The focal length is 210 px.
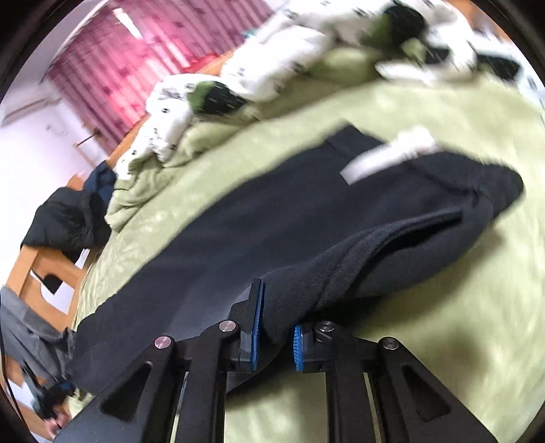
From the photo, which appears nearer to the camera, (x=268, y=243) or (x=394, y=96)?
(x=268, y=243)

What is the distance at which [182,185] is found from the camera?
540 millimetres

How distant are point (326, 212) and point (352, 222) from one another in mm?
32

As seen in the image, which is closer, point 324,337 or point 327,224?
point 324,337

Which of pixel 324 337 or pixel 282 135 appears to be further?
pixel 282 135

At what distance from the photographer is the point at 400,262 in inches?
4.03

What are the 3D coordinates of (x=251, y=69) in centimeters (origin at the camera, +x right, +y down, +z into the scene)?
(-6.0, -38.1, 38.1)

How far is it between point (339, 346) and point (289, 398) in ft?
0.322

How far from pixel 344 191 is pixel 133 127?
8.296ft

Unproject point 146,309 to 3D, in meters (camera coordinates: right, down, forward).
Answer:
(-0.206, 0.122, 0.270)

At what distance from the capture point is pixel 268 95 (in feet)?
1.504

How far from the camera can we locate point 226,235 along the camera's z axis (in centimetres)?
26.5

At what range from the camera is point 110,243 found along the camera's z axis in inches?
28.84

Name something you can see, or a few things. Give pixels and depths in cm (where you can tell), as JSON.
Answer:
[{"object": "waistband", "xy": [484, 191]}, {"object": "rumpled quilt", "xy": [258, 63], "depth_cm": 36.9}]

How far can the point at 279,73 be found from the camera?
0.387 metres

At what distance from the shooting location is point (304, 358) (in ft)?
0.224

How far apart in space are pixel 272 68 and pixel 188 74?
1.071ft

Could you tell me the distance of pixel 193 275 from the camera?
0.255 m
